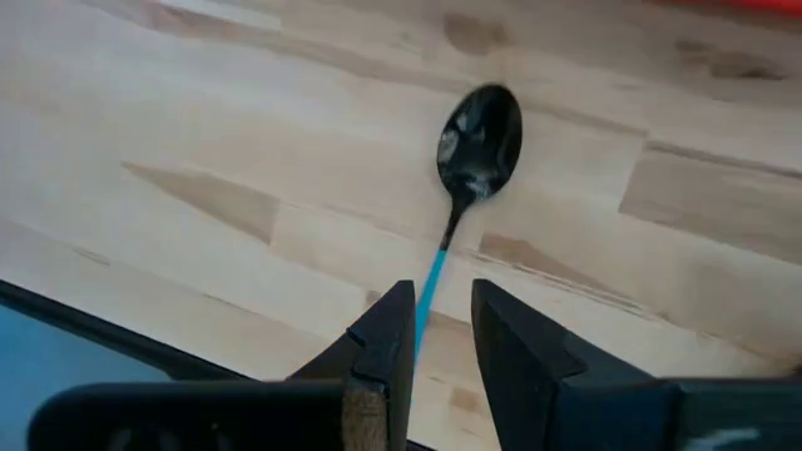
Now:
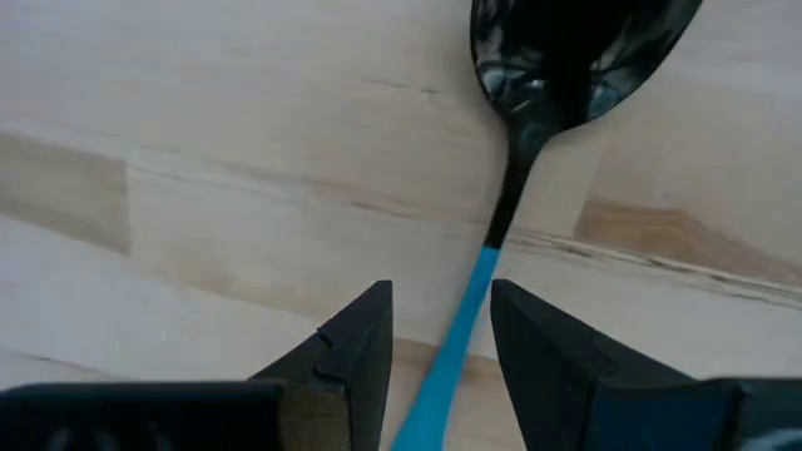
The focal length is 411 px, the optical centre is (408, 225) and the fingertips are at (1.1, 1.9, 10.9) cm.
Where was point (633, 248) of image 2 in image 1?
[507, 259]
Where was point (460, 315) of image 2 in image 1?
[427, 286]
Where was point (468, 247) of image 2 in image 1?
[431, 253]
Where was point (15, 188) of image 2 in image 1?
[225, 207]
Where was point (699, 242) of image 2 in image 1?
[537, 258]
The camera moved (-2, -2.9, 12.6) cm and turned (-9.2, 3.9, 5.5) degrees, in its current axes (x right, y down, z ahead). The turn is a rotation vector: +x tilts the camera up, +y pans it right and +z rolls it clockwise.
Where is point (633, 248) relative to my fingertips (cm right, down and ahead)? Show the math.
In image 1: (507, 259)
Lens distortion: small
With the camera's turn undone = (507, 259) rotated by (9.2, -3.9, -5.5) degrees = (478, 185)
Parallax in x = 478 − 633 = -155 px
Pixels from centre = 478 − 408 = 70 px
Depth = (focal length × move right − pixels from centre × move ahead) ÷ parallax = (411 × (-2) − 70 × 12.6) ÷ (-155) = (-822 − 882) ÷ (-155) = -1704 ÷ (-155) = 11.0 cm
Right of the camera = (x − centre x) × depth ÷ focal length = (633 − 408) × 11.0 ÷ 411 = 6.0 cm
Down from the camera = (y − centre y) × depth ÷ focal length = (248 − 225) × 11.0 ÷ 411 = 0.6 cm
From the fingertips = (right, down, depth) − fingertips = (6.0, 0.6, 11.0) − (1.1, 1.9, 10.9) = (4.9, -1.3, 0.1) cm
Between the fingers? no
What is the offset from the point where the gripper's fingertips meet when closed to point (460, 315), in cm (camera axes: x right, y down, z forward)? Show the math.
In image 1: (427, 286)
Lens distortion: small
With the camera's turn undone = (427, 286) rotated by (9.2, -3.9, -5.5) degrees = (401, 219)
Parallax in y = 219 − 315 = -96 px
Pixels from centre = 219 − 225 = -6 px
Depth = (focal length × move down − pixels from centre × move ahead) ÷ parallax = (411 × (-2.9) − (-6) × 12.6) ÷ (-96) = (-1191.9 − (-75.6)) ÷ (-96) = -1116.3 ÷ (-96) = 11.6 cm
Right of the camera = (x − centre x) × depth ÷ focal length = (460 − 408) × 11.6 ÷ 411 = 1.5 cm
Down from the camera = (y − centre y) × depth ÷ focal length = (315 − 225) × 11.6 ÷ 411 = 2.5 cm
From the fingertips = (right, down, depth) − fingertips = (1.5, 2.5, 11.6) − (1.1, 1.9, 10.9) = (0.4, 0.6, 0.7) cm
Between the fingers? yes
